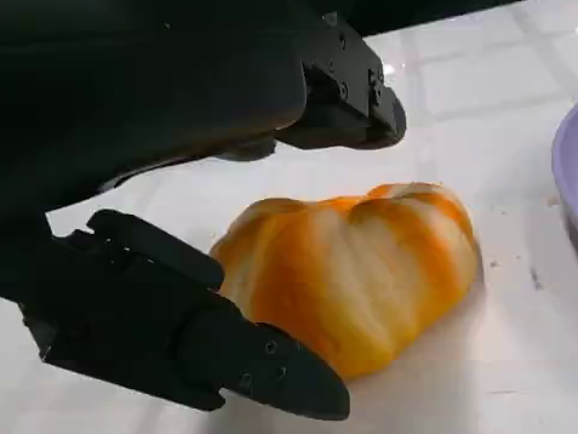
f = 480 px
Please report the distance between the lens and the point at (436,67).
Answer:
Approximately 34.7 centimetres.
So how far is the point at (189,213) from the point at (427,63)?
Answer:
Approximately 20.8 centimetres.
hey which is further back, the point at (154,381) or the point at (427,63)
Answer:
The point at (427,63).
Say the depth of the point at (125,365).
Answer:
Approximately 8.6 centimetres.
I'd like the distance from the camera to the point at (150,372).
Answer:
Approximately 8.9 centimetres.
